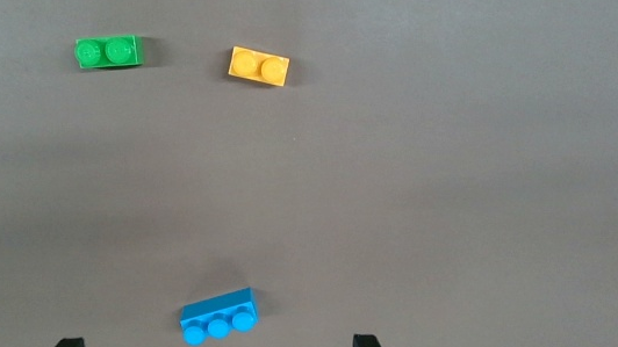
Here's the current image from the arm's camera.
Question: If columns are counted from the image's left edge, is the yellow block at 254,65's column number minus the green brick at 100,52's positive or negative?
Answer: Positive

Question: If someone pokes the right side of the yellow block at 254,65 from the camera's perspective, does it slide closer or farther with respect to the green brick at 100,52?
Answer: Closer

